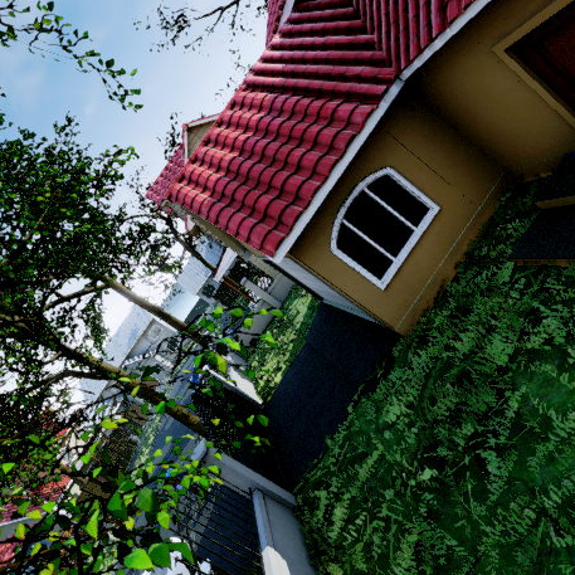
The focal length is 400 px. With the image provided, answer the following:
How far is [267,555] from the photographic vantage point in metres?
5.98

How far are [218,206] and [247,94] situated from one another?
3.24m

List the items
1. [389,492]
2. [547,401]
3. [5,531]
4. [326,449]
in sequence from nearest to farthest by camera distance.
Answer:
1. [547,401]
2. [389,492]
3. [326,449]
4. [5,531]

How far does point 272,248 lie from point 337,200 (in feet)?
5.64

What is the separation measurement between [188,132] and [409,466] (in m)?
21.1

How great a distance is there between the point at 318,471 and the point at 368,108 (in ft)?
22.7

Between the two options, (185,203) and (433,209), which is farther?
(185,203)

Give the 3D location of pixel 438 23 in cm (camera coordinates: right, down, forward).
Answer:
(212, -372, 584)

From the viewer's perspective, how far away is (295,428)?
10.5m

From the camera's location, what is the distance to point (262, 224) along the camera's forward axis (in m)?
7.55

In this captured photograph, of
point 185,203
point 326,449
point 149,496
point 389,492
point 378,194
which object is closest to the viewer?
point 149,496

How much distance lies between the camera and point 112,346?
58200 mm

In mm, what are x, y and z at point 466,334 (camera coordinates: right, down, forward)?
(2898, 763, 6643)

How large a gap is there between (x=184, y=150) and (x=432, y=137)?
18098 millimetres

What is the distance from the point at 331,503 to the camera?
288 inches

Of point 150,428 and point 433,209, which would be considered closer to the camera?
point 433,209

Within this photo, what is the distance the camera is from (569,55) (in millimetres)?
5540

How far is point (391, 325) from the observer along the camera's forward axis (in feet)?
26.8

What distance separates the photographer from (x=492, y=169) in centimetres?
833

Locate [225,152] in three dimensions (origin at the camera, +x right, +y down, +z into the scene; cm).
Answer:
(-142, -307, 923)

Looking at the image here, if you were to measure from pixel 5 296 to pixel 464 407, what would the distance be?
687cm

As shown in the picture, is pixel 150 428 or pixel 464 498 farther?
pixel 150 428

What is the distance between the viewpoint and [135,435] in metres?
40.1
